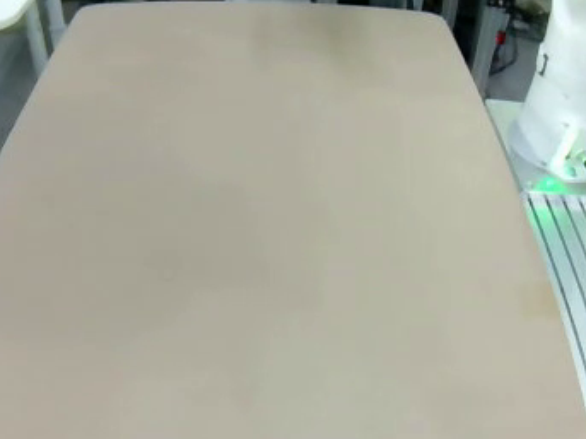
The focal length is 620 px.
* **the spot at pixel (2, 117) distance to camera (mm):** 2368
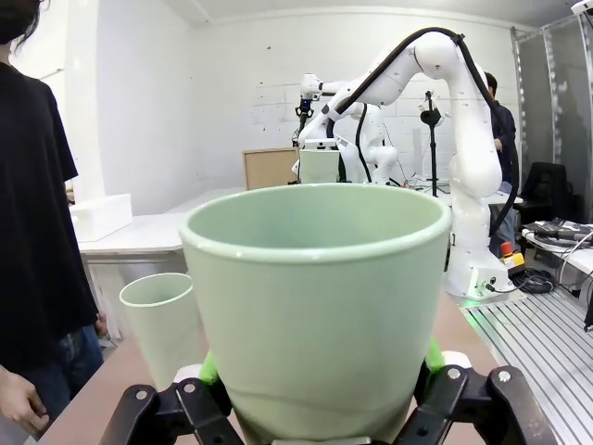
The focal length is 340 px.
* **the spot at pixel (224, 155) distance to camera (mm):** 3549
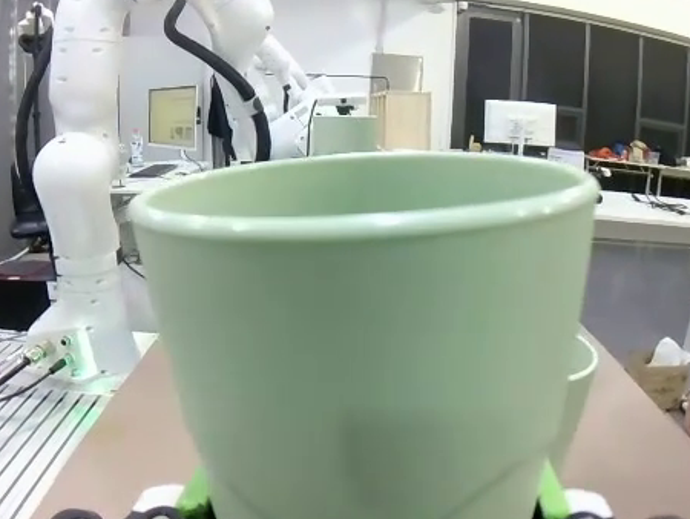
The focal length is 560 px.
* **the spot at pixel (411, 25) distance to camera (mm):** 5331
